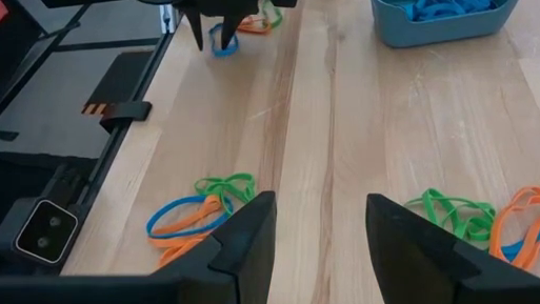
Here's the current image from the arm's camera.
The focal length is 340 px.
Looking at pixel 360,12 and pixel 486,73, what sits nearer the lens is pixel 486,73.
In this image, the depth of pixel 153,260 is roughly 11 inches.
Along the camera's viewing axis, pixel 361,119 is 13 inches out.
The camera sees pixel 462,89 at a depth of 13 inches.
In this image, the depth of pixel 134,182 is roughly 14 inches.
Pixel 518,78 has a depth from the camera of 12 inches.
Taking depth into account, pixel 361,119 and pixel 360,12 are 7 inches apart.
